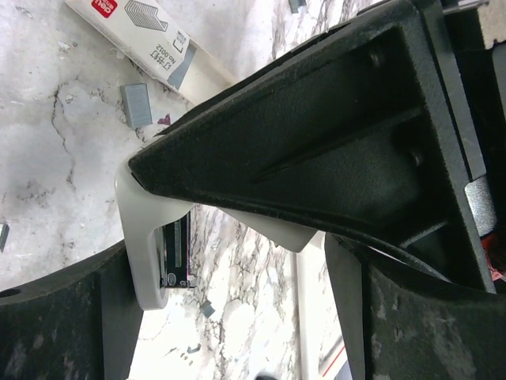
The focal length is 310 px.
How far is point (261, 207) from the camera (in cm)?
9.6
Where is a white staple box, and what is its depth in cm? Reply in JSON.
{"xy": [150, 36], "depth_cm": 15.5}
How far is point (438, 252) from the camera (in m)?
0.101
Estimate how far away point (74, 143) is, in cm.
16.3
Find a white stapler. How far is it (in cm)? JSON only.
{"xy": [136, 237], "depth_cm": 10.3}
